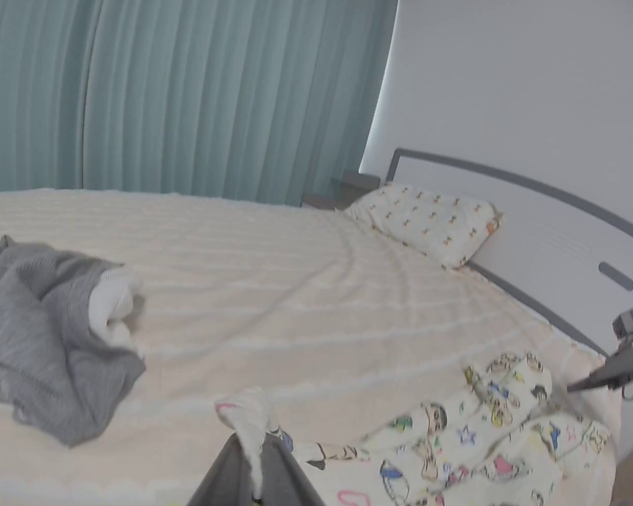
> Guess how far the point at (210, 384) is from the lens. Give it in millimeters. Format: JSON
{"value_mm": 218}
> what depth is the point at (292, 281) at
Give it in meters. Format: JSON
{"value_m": 0.490}
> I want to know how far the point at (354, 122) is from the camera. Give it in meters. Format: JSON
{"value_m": 1.780}
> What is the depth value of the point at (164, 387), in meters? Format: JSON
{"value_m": 0.195}
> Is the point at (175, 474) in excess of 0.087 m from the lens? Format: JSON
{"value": true}
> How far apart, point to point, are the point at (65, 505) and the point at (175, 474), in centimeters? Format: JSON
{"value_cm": 8.3}
